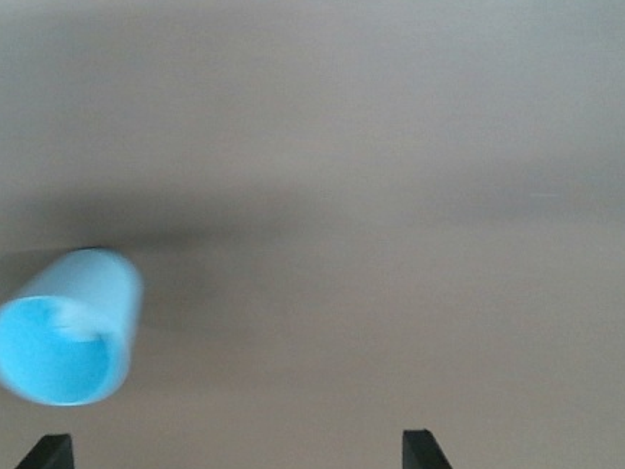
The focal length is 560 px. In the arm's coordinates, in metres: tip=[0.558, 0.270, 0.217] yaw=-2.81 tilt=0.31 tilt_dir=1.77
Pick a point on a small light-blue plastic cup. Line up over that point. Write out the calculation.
Small light-blue plastic cup: at (58, 342)
Spot straight below the gripper: (271, 192)
Offset right in the image ≈ -0.132 m
Offset up in the image ≈ -0.083 m
Image right, in the arm's axes = (cos(yaw), sin(yaw)) = (cos(-2.81), sin(-2.81)) = (-0.946, -0.326)
Image up, in the arm's axes = (-sin(yaw), cos(yaw)) = (0.326, -0.946)
Move = offset right · image right + offset up · image up = -0.132 · (-0.946, -0.326) + (-0.083) · (0.326, -0.946) = (0.098, 0.122) m
Target = tip + move = (0.558, 0.270) + (0.098, 0.122) = (0.656, 0.392) m
Distance to move = √(0.098² + 0.122²) = 0.156 m
Lined up before the move (within 0.02 m)? 0.156 ≥ 0.02, so no
